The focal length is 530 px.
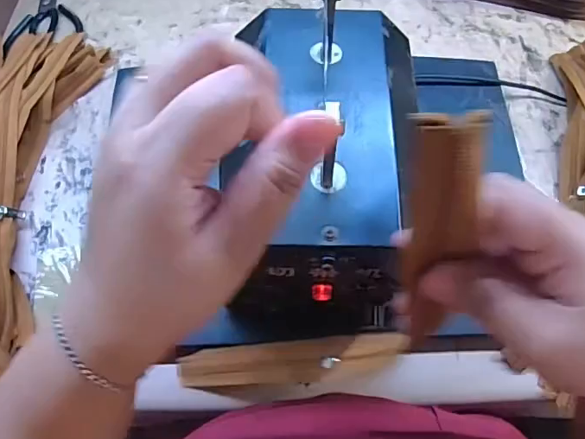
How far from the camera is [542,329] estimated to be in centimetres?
19.6

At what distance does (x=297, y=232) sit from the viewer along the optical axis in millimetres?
300

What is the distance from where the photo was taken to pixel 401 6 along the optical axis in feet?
1.938

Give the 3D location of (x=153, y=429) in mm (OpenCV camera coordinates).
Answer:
(-138, 203, 480)

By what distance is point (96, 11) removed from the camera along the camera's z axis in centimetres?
59.9

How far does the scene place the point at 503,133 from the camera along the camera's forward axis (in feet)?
1.651

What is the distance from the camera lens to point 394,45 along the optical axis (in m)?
0.357

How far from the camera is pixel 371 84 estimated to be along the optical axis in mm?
335

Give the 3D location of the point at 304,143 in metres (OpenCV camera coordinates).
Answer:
(0.004, -0.025, 0.177)

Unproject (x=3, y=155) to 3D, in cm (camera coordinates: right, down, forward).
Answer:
(-28.7, -7.2, 47.4)

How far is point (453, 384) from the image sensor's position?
0.422m

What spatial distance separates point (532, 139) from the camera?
1.718 feet
